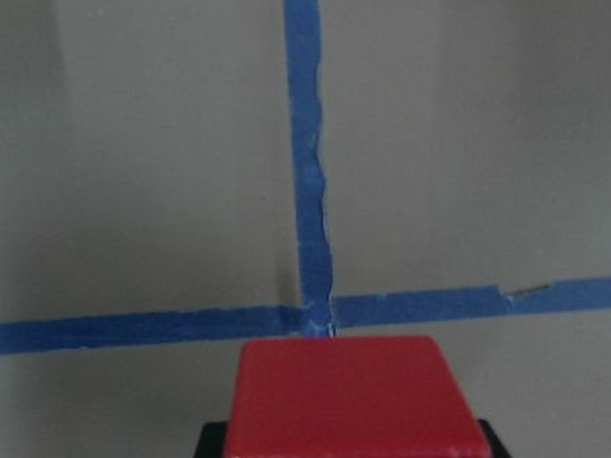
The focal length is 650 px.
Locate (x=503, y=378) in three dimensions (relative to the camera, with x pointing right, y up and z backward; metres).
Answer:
(0.057, -0.043, -0.190)

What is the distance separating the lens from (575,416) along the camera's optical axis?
0.19 meters

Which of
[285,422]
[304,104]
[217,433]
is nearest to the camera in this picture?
[285,422]

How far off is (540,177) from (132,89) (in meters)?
0.11

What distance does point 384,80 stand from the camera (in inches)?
6.75

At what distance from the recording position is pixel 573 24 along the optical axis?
6.69 inches

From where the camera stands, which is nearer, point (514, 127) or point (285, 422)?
point (285, 422)

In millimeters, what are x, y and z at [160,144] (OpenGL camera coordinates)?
(-39, 23, -173)

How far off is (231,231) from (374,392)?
0.206ft

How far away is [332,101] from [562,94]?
0.06m

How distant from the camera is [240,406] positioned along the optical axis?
0.442 ft

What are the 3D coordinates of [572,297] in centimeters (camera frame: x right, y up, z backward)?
(7.5, -1.9, -18.5)

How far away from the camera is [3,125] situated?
17.1cm

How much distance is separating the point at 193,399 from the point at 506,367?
0.09 metres

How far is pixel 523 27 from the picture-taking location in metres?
0.17

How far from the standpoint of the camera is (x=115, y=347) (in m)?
0.18

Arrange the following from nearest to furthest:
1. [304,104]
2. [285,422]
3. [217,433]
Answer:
[285,422] < [217,433] < [304,104]

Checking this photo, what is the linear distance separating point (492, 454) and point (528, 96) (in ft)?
0.30

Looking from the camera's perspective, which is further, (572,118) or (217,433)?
(572,118)

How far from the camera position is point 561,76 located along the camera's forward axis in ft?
0.57

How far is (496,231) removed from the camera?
18.1cm

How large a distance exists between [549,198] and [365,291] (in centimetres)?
5.7

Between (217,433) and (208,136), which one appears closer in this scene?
(217,433)
